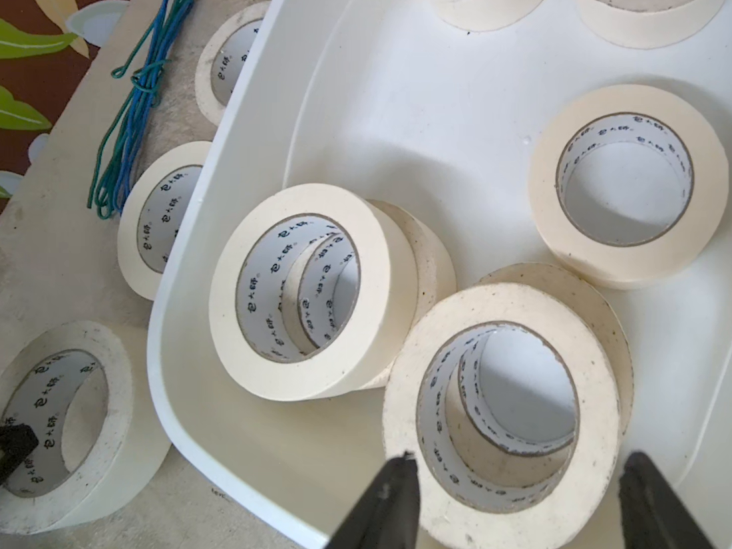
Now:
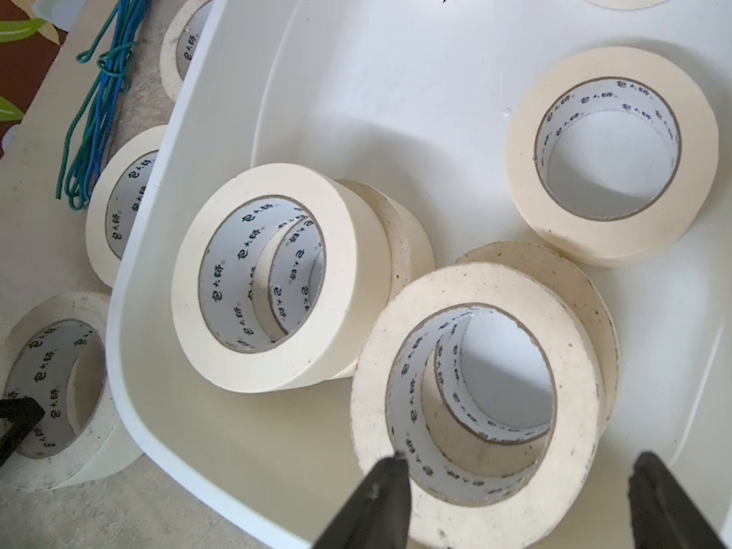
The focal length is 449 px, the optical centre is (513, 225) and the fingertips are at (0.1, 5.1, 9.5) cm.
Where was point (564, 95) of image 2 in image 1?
[585, 127]
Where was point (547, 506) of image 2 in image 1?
[570, 514]
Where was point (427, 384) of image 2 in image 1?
[451, 397]
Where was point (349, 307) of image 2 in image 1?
[382, 321]
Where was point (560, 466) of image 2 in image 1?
[582, 476]
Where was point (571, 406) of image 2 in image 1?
[593, 420]
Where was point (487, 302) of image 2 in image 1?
[514, 320]
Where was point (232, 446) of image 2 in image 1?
[264, 451]
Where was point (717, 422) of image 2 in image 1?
[727, 439]
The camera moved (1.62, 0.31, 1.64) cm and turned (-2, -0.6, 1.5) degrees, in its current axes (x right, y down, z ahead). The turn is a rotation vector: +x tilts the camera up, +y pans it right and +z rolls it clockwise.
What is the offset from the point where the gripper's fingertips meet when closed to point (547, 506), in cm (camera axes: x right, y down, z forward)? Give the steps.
Same point in image 1: (570, 514)
Lens distortion: small
Corrected for the turn = (570, 514) rotated by (2, 0.6, -1.5) degrees = (581, 491)
Parallax in x = 581 - 547 = 34 px
Pixels from centre = 581 - 513 = 68 px
Depth = (focal length * move right - pixels from centre * move ahead) / parallax = (449 * 1.62 - 68 * 1.64) / 34 = (727.38 - 111.52) / 34 = 615.86 / 34 = 18.1 cm
Right of the camera ~ 1.4 cm
Down from the camera ~ 10.6 cm
From the fingertips = (right, down, depth) - fingertips = (1.4, 10.6, 18.1) - (0.1, 5.1, 9.5) = (1.3, 5.5, 8.6) cm
Would the fingertips close on that exact spot? no
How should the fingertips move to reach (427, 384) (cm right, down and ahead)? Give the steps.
Same point in image 1: (451, 397)
Lens distortion: small
Corrected for the turn = (451, 397) rotated by (2, 0.6, -1.5) degrees = (461, 381)
Parallax in x = 461 - 427 = 34 px
Pixels from centre = 461 - 513 = -52 px
Depth = (focal length * move right - pixels from centre * move ahead) / parallax = (449 * 1.62 - (-52) * 1.64) / 34 = (727.38 - (-85.28)) / 34 = 812.66 / 34 = 23.9 cm
Right of the camera ~ -4.6 cm
Down from the camera ~ 7.9 cm
From the fingertips = (right, down, depth) - fingertips = (-4.6, 7.9, 23.9) - (0.1, 5.1, 9.5) = (-4.7, 2.8, 14.4) cm
Would the fingertips close on that exact spot? no
